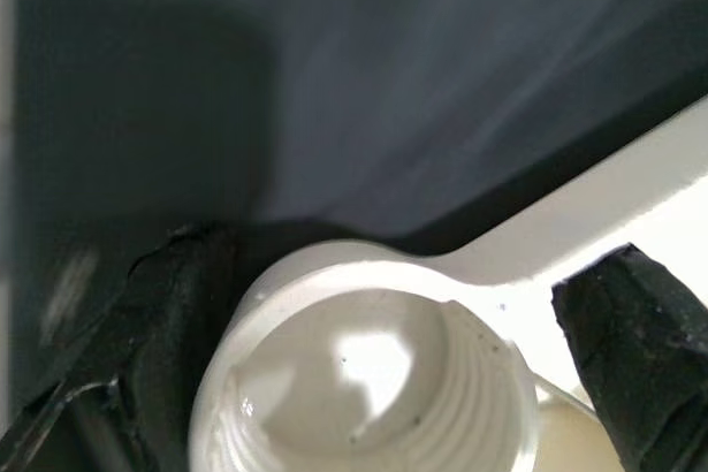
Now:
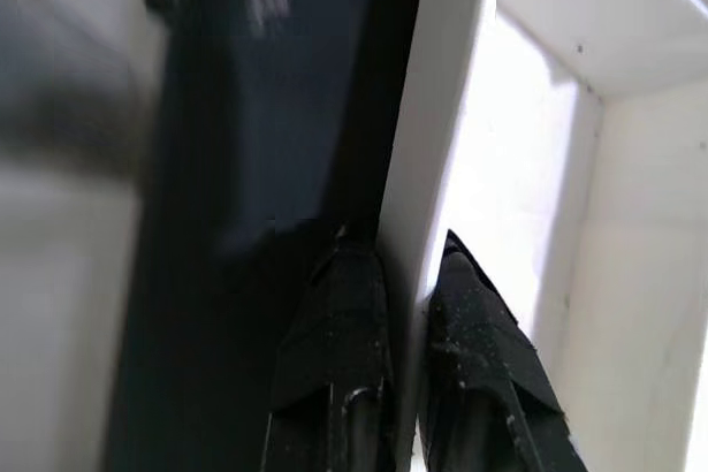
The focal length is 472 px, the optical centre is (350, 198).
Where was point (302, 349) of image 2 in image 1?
on the gripper
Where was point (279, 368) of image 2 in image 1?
on the gripper
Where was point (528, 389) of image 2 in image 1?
on the gripper
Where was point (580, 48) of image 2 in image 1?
hidden
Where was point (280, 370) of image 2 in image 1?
on the gripper
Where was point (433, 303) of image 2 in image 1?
on the gripper
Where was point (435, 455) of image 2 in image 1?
on the gripper
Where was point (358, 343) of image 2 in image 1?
on the gripper
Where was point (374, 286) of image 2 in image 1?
on the gripper
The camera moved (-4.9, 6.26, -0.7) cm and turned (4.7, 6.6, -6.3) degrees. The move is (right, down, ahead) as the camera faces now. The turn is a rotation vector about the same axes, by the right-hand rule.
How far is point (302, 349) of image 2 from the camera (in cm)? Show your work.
In image 1: it moves with the camera, so can't triangulate
Depth by eye ≈ 6.5 cm
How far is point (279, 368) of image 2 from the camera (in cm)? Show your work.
In image 1: it moves with the camera, so can't triangulate
Depth by eye ≈ 6.5 cm
